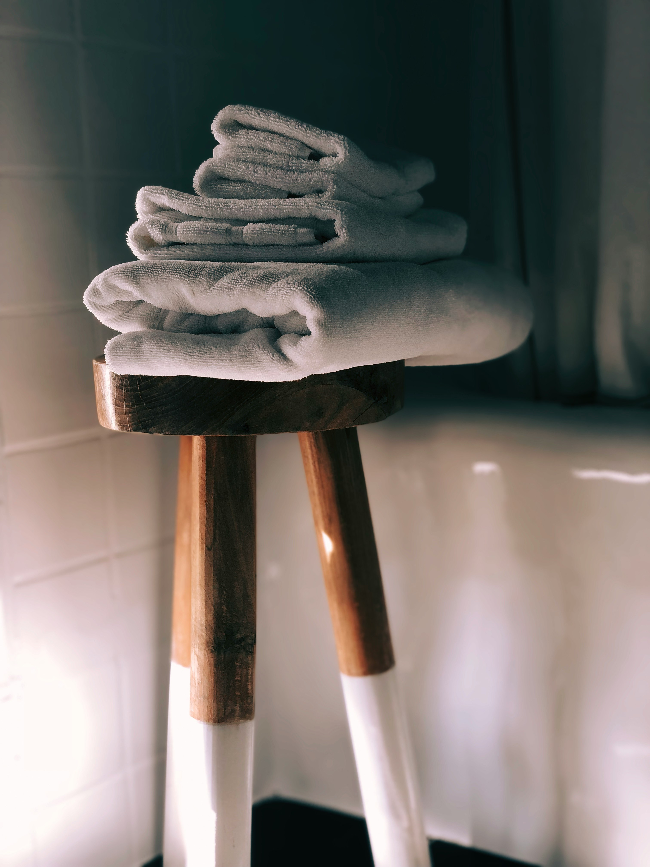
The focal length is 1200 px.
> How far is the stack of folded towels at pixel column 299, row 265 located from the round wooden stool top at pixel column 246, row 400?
The distance is about 13.8 centimeters.
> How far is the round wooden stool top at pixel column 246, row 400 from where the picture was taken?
114.6 centimeters or so.
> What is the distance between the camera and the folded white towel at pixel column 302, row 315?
About 107.6 centimeters from the camera.
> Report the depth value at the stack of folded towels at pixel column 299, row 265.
Its depth is about 112.3 centimeters.
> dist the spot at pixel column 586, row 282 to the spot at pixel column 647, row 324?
About 10.3 centimeters, straight-line.
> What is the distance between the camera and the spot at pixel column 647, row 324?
About 157.3 centimeters from the camera.
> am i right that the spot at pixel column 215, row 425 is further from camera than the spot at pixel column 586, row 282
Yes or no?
no
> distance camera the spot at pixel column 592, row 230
Close to 160.1 centimeters.
